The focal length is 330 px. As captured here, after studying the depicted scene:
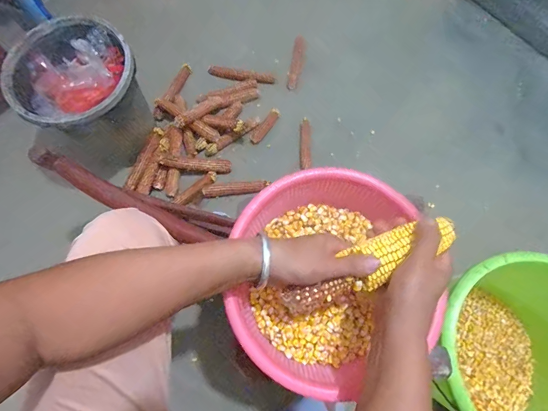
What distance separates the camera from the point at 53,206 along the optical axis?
3.432ft

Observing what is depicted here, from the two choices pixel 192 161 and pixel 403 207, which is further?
pixel 192 161

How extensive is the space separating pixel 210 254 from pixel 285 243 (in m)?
0.082

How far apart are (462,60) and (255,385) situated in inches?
47.82

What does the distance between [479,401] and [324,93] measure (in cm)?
88.1

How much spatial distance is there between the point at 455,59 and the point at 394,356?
3.825ft

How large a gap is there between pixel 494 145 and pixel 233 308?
1.024 meters

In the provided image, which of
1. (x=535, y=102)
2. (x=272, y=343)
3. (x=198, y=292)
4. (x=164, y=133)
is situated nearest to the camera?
(x=198, y=292)

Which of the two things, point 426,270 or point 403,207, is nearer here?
point 426,270

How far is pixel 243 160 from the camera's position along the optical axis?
962 mm

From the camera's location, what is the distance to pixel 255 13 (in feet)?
4.517

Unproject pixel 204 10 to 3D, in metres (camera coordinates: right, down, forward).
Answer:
(-0.298, -0.840, 1.398)

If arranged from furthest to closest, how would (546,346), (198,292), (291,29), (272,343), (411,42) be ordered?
(291,29) > (411,42) > (546,346) > (272,343) > (198,292)

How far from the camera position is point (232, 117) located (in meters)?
0.994

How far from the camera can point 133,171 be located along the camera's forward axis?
898 millimetres

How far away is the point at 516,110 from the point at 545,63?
0.199 m

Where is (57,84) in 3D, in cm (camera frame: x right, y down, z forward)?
(-48.1, -26.9, 72.1)

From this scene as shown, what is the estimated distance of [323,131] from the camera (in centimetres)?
100.5

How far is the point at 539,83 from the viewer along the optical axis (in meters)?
1.049

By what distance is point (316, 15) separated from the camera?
129.7cm

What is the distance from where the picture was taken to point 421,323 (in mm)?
322

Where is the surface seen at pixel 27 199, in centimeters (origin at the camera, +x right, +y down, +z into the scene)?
(-76.6, -1.9, 101.0)

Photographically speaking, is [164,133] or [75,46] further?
[164,133]
